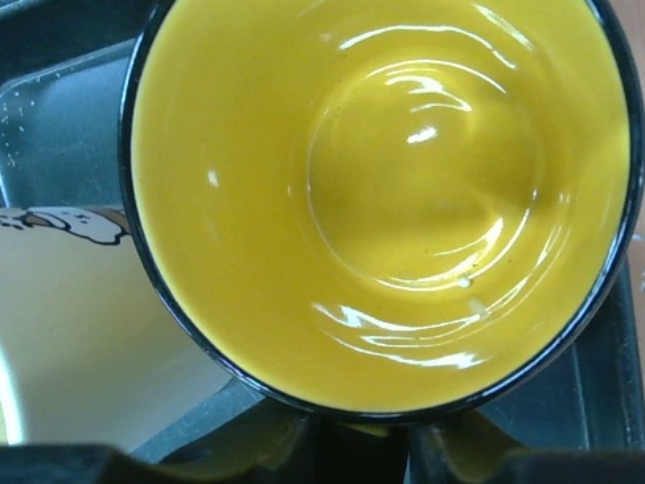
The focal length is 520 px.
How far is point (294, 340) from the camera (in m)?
0.106
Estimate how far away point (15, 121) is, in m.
0.201
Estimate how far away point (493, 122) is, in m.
0.121
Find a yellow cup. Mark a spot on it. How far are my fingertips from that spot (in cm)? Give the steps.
Where the fingertips would meet: pixel (371, 360), depth: about 14.9 cm
Yellow cup: pixel (385, 176), depth: about 13.2 cm
Ahead = object depth - fingertip depth = 13.2 - 14.9 = -1.7 cm
Right of the fingertips: about 0.4 cm
Down from the fingertips: about -4.9 cm
Total distance = sqrt(ahead^2 + right^2 + down^2) = sqrt((-1.7)^2 + 0.4^2 + (-4.9)^2) = 5.2 cm
